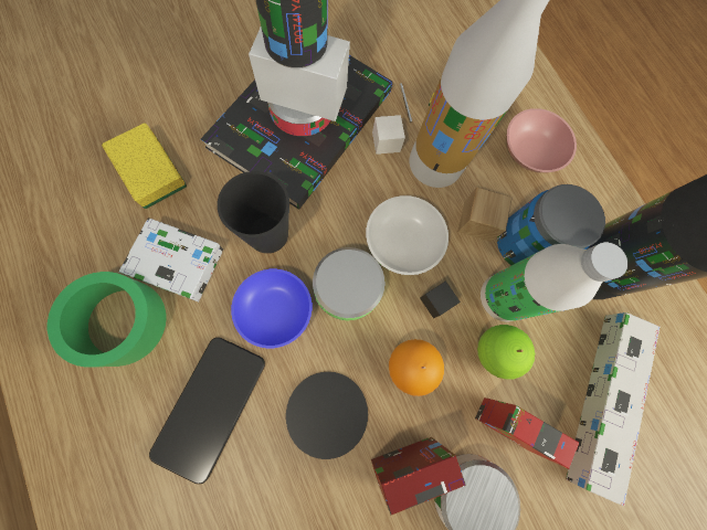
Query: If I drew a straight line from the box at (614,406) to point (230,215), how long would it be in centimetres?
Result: 47.8 centimeters
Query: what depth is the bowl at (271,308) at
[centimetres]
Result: 45.3 centimeters
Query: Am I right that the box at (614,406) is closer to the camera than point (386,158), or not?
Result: yep
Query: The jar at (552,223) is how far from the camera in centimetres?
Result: 39.4 centimeters
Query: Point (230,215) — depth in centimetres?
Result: 41.0 centimeters
